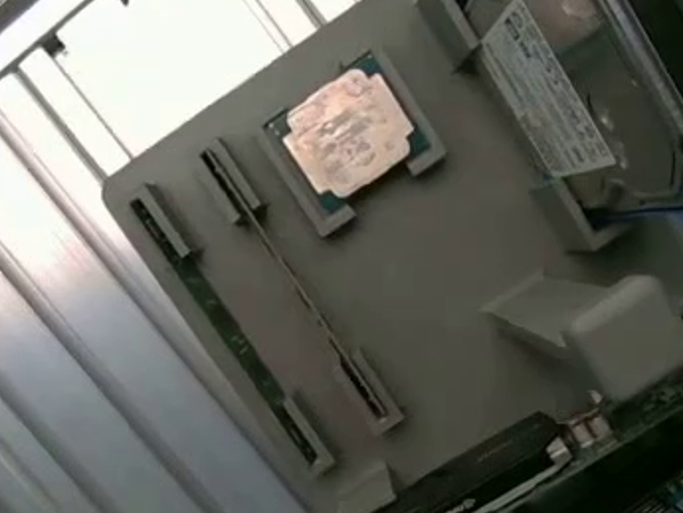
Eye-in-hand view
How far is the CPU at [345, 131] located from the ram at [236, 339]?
10.0 centimeters.
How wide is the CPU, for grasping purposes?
5.0 centimeters.
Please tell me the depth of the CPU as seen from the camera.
32.8 centimeters.
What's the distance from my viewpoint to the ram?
34.1 centimeters.
